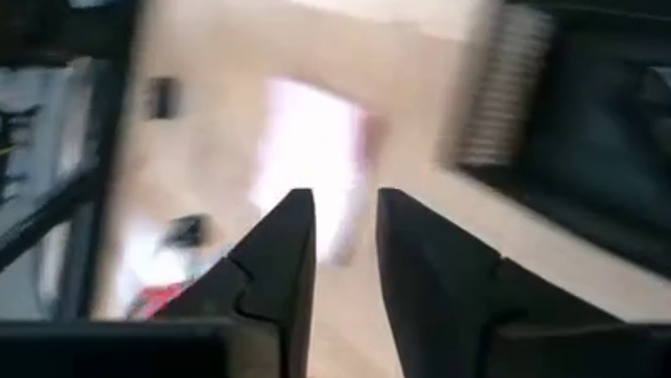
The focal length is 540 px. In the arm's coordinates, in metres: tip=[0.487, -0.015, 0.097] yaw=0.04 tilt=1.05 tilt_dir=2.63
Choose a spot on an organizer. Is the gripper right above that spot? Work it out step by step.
Organizer: pixel (658, 132)
Where the gripper would land: (590, 201)
Gap right in the picture ≈ 0.020 m
Gap up in the picture ≈ 0.020 m
Picture right, in the arm's axes = (cos(yaw), sin(yaw)) = (cos(0.04), sin(0.04)) = (0.999, 0.040)
Picture up, in the arm's axes = (-sin(yaw), cos(yaw)) = (-0.040, 0.999)
Move = gap right · picture right + gap up · picture up = 0.020 · (0.999, 0.040) + 0.020 · (-0.040, 0.999) = (0.019, 0.021) m
New position = tip + move = (0.487, -0.015) + (0.019, 0.021) = (0.506, 0.006) m
Length of the move = √(0.019² + 0.021²) = 0.028 m
Lined up (within 0.02 m)? 0.028 ≥ 0.02, so no
